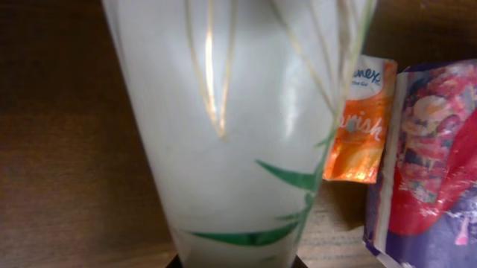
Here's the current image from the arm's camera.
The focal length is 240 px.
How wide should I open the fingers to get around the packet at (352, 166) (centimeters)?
2.6 cm
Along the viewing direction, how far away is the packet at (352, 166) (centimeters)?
13.8 cm
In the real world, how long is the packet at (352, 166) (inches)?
2.8 in
